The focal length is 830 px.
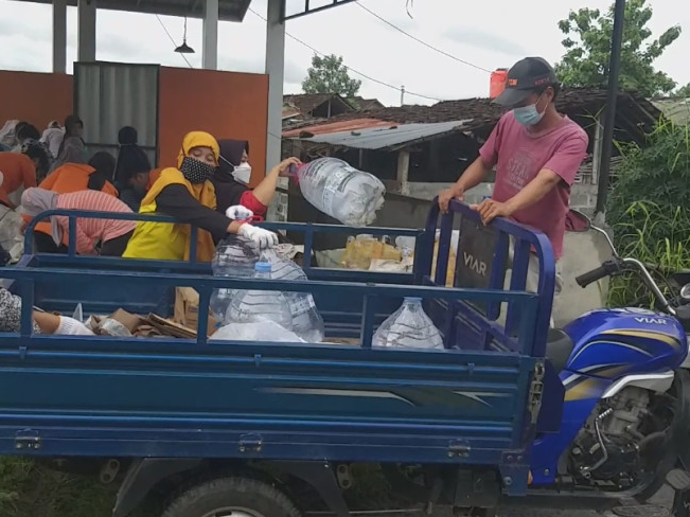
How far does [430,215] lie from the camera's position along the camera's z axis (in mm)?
3677

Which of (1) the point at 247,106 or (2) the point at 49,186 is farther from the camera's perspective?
(1) the point at 247,106

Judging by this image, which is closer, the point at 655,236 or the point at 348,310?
the point at 348,310

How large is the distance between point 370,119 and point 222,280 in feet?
52.9

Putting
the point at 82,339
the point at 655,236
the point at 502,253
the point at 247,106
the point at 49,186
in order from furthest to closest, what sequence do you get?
the point at 247,106 → the point at 655,236 → the point at 49,186 → the point at 502,253 → the point at 82,339

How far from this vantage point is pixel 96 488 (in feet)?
11.8

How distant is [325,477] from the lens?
2713 mm

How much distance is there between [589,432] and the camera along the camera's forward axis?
3166mm

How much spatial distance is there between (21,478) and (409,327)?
6.28ft

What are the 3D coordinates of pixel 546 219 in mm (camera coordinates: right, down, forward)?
(827, -161, 3520)

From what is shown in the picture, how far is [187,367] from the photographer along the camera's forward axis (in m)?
2.44

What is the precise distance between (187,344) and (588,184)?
787cm

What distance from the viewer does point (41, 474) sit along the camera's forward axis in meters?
3.62

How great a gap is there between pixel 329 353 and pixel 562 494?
1.19 m

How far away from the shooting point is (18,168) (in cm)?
726

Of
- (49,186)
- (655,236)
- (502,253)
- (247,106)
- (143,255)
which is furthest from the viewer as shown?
(247,106)

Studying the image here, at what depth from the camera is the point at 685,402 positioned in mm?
3218

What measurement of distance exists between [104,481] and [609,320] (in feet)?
6.37

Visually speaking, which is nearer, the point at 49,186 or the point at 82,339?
the point at 82,339

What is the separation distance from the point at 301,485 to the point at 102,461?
68 cm

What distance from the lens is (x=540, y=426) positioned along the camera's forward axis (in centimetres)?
284

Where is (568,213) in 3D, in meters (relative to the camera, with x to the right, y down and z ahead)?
(0.94, -0.19, 3.61)

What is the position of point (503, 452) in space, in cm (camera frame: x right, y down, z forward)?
(50, 62, 272)
